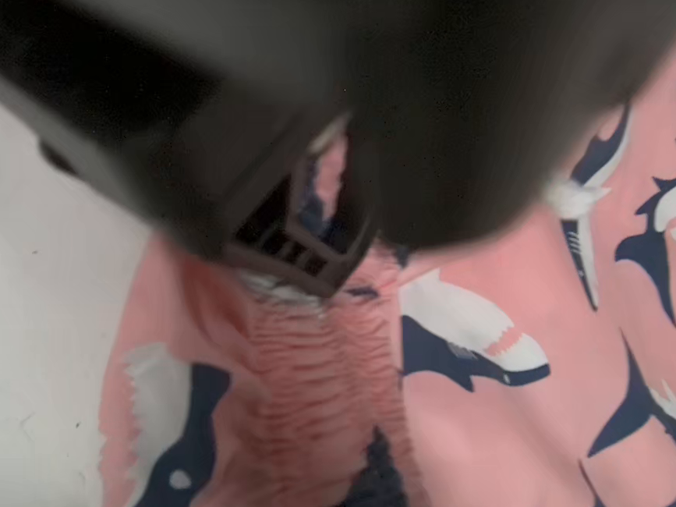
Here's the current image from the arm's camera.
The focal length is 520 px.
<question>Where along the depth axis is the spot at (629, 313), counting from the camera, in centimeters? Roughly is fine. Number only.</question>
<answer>25</answer>
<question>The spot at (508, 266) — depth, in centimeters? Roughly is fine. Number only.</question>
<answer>21</answer>
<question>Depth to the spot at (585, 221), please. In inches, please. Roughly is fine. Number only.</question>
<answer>10</answer>
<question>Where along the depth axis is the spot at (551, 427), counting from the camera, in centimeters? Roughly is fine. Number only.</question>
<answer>21</answer>
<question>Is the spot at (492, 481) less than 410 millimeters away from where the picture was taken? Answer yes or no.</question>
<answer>yes</answer>
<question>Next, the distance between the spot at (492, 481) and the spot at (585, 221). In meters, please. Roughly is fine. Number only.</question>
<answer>0.12</answer>
